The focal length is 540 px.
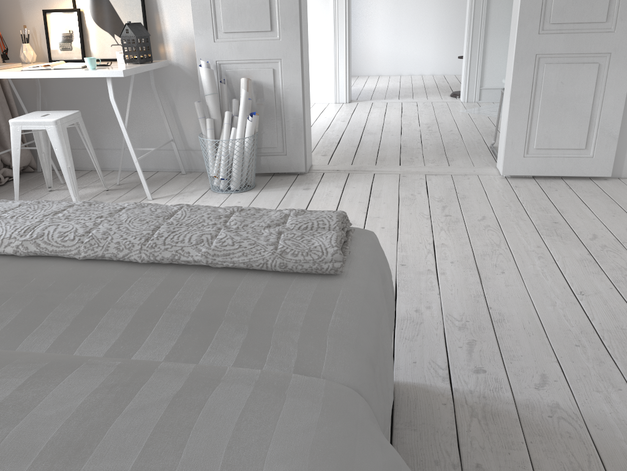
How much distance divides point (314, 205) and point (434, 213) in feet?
2.27

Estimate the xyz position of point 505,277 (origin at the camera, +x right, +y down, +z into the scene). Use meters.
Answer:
(0.80, 0.18, 2.27)

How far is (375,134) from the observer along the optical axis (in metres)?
4.94

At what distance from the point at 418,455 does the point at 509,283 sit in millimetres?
1050

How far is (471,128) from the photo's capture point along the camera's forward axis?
197 inches

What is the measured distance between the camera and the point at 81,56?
142 inches

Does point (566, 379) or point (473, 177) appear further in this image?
point (473, 177)

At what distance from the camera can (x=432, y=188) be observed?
341cm

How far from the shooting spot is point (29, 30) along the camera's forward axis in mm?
3724

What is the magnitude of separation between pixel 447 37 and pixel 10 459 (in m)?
9.09

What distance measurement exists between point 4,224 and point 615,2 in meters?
3.29

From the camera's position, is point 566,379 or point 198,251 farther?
point 566,379

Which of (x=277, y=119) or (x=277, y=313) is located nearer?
(x=277, y=313)

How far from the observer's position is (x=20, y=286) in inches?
43.3

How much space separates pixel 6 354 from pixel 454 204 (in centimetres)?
265

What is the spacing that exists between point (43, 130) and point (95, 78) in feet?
2.43

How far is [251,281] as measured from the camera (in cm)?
112

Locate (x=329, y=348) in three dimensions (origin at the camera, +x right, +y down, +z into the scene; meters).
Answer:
(0.03, 0.19, 0.92)

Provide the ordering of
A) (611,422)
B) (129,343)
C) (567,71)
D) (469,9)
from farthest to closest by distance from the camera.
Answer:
(469,9)
(567,71)
(611,422)
(129,343)

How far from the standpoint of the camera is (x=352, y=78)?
28.8ft

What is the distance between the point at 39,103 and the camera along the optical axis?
12.6 ft

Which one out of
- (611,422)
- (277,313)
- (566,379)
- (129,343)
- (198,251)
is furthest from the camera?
(566,379)

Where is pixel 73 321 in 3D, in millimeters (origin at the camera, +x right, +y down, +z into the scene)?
(-433, 159, 982)
